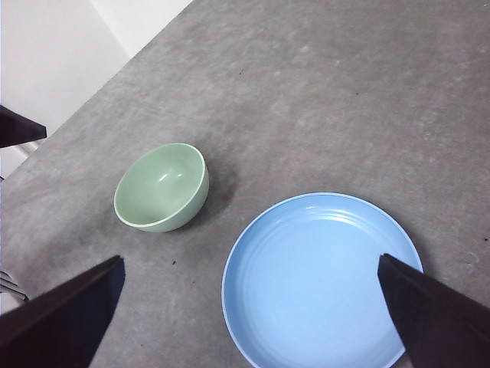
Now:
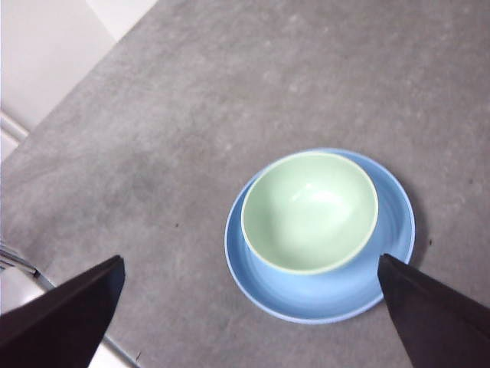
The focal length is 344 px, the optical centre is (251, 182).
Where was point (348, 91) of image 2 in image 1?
[358, 130]
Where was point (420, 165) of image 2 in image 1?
[432, 217]
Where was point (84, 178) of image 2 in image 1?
[84, 203]
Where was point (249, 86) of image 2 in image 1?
[257, 117]
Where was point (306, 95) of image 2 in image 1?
[314, 131]
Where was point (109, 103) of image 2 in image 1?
[115, 125]
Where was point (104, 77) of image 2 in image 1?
[112, 97]
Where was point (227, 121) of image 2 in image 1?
[231, 153]
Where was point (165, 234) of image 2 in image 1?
[161, 272]
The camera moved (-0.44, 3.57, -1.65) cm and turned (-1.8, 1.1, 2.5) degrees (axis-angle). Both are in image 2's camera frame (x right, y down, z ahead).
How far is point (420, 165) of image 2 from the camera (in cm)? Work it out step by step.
Match in image 1: (432, 217)
Lens distortion: small
With the camera's turn undone = (432, 217) rotated by (1.8, -1.1, -2.5) degrees = (424, 198)
Disparity in y = 198 − 165 = 33 px
Pixels from centre = 198 − 182 = 16 px
Depth = (focal length × move down − pixels from centre × move ahead) / disparity = (344 × 3.57 − 16 × (-1.65)) / 33 = (1228.08 − (-26.4)) / 33 = 1254.48 / 33 = 38.0 cm
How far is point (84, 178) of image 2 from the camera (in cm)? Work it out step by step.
Match in image 1: (84, 203)
Lens distortion: small
With the camera's turn undone = (84, 203) rotated by (1.8, -1.1, -2.5) degrees = (77, 200)
Disparity in y = 200 − 178 = 22 px
Pixels from centre = 200 − 182 = 18 px
Depth = (focal length × move down − pixels from centre × move ahead) / disparity = (344 × 3.57 − 18 × (-1.65)) / 22 = (1228.08 − (-29.7)) / 22 = 1257.78 / 22 = 57.2 cm
